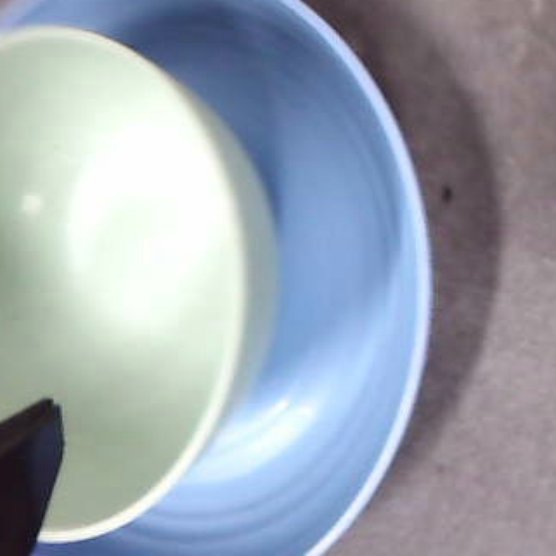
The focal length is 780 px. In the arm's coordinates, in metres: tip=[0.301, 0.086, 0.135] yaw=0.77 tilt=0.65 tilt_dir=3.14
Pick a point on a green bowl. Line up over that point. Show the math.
Green bowl: at (64, 245)
Where the gripper would land: (514, 366)
Error right in the picture: about -0.155 m
Error up in the picture: about 0.034 m
Picture right, in the arm's axes = (cos(yaw), sin(yaw)) = (cos(0.77), sin(0.77)) = (0.718, 0.696)
Picture up, in the arm's axes = (-sin(yaw), cos(yaw)) = (-0.696, 0.718)
Move = error right * picture right + error up * picture up = -0.155 * (0.718, 0.696) + 0.034 * (-0.696, 0.718) = (-0.135, -0.083) m
New position = tip + move = (0.301, 0.086) + (-0.135, -0.083) = (0.166, 0.003) m
Distance to move = sqrt((-0.135)^2 + (-0.083)^2) = 0.158 m
Lined up to begin with (within 0.02 m)? 0.158 >= 0.02, so no
